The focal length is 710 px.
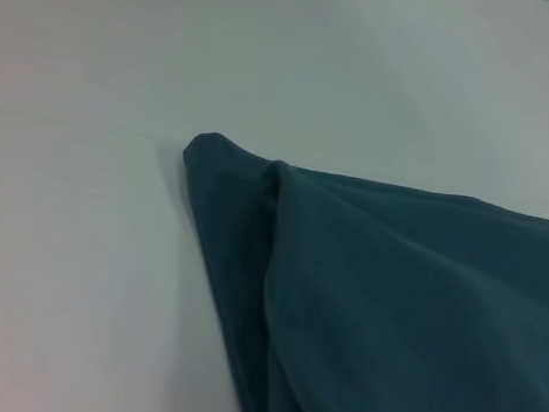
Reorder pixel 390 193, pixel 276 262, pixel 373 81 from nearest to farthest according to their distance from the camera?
pixel 276 262
pixel 390 193
pixel 373 81

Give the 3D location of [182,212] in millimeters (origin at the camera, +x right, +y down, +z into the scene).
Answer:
(-41, 3, 312)

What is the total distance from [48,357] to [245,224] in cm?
11.6

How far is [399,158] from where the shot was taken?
44.6cm

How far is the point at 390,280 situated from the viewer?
0.32 meters

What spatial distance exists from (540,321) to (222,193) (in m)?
0.17

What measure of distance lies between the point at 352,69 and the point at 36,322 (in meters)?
0.36

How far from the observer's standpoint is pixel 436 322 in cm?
30.7

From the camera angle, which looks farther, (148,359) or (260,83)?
(260,83)

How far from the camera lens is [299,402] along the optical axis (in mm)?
247

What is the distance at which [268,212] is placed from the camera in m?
0.33

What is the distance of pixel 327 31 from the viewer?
589mm

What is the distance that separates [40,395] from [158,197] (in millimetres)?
120

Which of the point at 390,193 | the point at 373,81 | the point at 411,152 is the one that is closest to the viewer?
the point at 390,193

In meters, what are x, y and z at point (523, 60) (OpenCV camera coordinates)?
(0.265, -0.155, 0.771)

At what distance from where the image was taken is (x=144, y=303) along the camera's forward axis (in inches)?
10.21

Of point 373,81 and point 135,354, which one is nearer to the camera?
point 135,354

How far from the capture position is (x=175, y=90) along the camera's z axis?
1.310 ft

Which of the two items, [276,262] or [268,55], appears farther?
[268,55]

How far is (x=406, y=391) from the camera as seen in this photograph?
26.7 centimetres

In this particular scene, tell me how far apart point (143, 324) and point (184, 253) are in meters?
0.05

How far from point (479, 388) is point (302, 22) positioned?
1.222 ft

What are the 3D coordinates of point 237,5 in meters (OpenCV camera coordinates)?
(-0.029, -0.156, 0.551)
